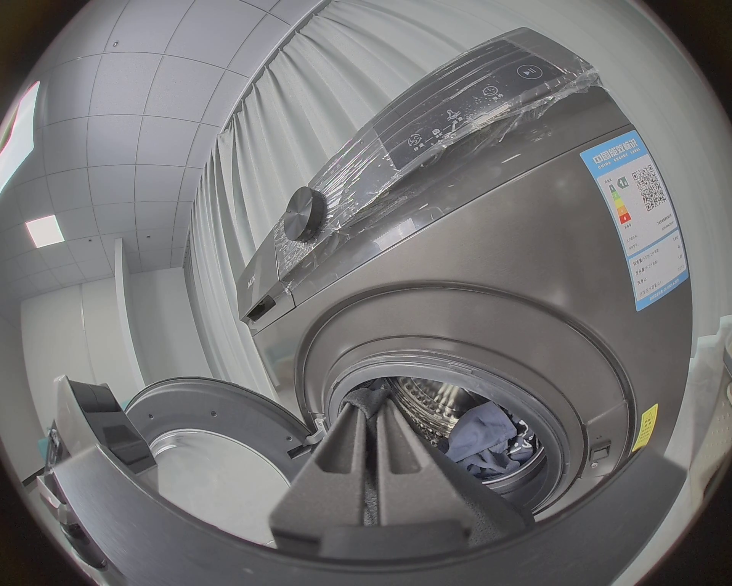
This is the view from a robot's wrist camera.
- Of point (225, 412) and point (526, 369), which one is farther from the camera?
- point (225, 412)
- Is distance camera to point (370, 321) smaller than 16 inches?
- yes
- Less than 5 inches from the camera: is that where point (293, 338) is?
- no
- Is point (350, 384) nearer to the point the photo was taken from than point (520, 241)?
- no
